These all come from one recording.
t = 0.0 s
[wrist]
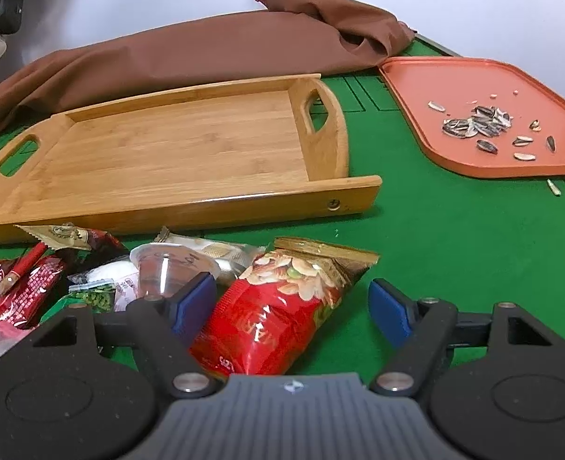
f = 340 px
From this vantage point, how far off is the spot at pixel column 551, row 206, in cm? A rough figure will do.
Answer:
About 22 cm from the camera.
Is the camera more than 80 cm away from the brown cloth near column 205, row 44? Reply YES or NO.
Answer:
NO
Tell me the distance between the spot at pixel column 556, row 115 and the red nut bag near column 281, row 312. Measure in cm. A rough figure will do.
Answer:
~43 cm
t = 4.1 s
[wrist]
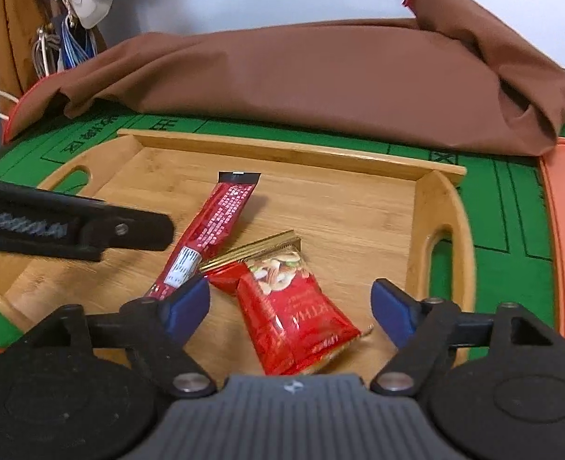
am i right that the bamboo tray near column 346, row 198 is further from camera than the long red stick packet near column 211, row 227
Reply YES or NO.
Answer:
YES
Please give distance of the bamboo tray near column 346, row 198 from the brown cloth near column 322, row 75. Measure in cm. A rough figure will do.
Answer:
roughly 18 cm
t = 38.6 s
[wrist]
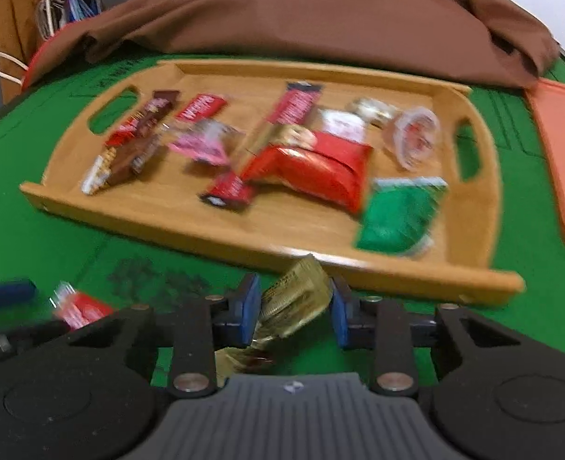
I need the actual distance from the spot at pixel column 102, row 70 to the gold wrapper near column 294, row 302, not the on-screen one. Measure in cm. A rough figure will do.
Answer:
The distance is about 54 cm.
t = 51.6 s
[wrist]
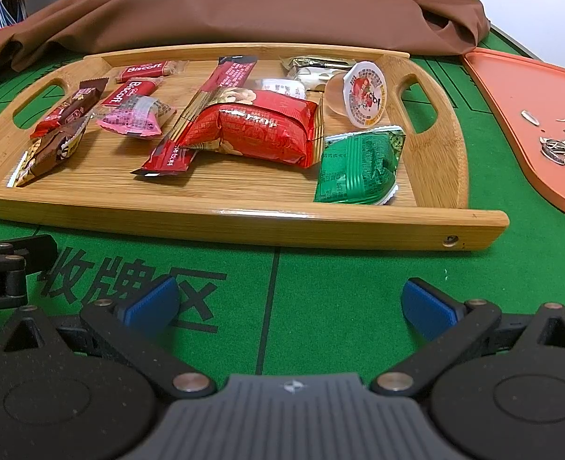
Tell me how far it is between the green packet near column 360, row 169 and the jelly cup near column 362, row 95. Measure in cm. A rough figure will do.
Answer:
Roughly 8 cm in a straight line.
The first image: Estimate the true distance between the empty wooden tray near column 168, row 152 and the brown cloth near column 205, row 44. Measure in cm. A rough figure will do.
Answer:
28 cm
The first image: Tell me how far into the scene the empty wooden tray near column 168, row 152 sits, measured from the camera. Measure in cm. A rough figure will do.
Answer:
Its depth is about 30 cm.
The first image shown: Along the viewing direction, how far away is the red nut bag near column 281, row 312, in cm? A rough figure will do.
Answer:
It's roughly 12 cm from the lens.
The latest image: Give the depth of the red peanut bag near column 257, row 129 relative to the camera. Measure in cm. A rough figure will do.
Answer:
Roughly 19 cm from the viewpoint.
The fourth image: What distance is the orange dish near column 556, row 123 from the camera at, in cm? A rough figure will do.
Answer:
27 cm or so.
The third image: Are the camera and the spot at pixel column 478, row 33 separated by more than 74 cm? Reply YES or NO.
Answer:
NO
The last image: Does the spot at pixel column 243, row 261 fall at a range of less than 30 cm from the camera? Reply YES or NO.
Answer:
YES
